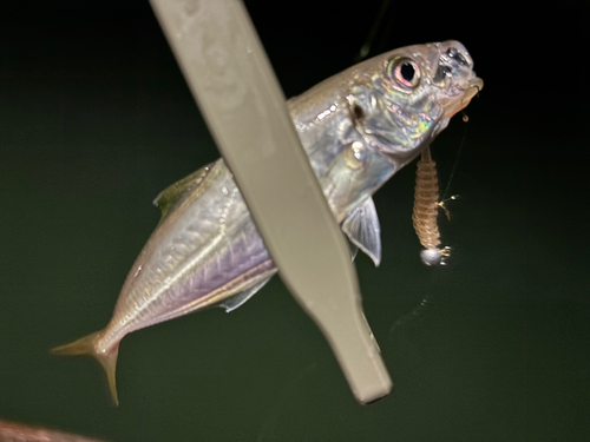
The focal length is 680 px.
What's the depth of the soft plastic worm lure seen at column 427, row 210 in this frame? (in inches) Approx. 8.9 in.
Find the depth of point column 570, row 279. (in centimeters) Approx. 27.6 cm.
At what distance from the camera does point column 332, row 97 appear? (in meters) Approx. 0.193 m.
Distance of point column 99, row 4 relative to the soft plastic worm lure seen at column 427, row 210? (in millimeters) Approx. 149 mm.
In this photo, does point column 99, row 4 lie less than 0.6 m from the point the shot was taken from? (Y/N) Y.
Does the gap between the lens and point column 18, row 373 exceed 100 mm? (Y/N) Y.
